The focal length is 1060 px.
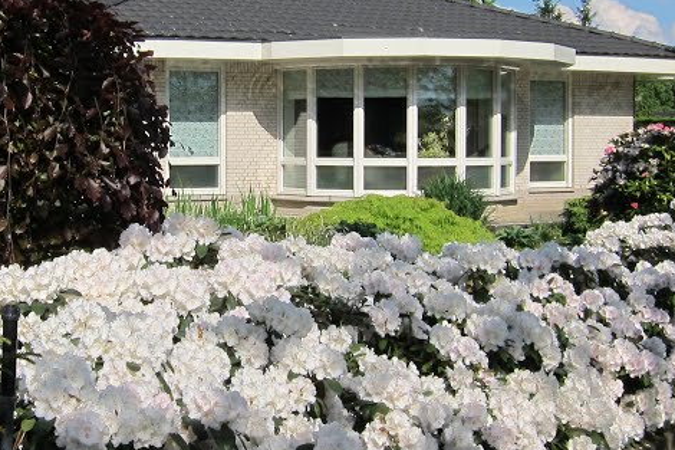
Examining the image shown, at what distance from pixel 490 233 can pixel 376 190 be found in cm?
661

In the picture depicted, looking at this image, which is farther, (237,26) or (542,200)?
(542,200)

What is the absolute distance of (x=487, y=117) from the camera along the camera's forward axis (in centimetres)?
1816

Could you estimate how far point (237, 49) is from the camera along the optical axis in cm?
1660

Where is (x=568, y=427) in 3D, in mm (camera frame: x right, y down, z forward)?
(913, 808, 4453)

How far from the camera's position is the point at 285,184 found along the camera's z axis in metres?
17.7

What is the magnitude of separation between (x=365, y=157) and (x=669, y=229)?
983cm

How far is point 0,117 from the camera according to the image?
12.5ft

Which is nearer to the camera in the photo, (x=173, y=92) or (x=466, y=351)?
(x=466, y=351)

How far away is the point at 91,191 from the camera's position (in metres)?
4.11

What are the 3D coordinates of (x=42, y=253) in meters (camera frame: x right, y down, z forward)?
(-1.20, 0.12, 4.19)

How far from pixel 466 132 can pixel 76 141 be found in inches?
550

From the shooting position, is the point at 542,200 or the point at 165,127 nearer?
the point at 165,127

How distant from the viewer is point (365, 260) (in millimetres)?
4860

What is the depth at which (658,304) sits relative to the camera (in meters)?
6.12

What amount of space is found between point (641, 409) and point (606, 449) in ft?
1.53

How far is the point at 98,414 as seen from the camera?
103 inches

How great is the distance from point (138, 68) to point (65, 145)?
2.21 feet

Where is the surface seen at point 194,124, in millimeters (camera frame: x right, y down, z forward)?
(-2331, -1641, 17073)

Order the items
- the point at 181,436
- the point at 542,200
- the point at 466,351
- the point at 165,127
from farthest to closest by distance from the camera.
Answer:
the point at 542,200, the point at 165,127, the point at 466,351, the point at 181,436

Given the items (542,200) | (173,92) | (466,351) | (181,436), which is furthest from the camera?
(542,200)

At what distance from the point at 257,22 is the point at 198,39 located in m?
1.74

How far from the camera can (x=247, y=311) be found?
12.3 ft
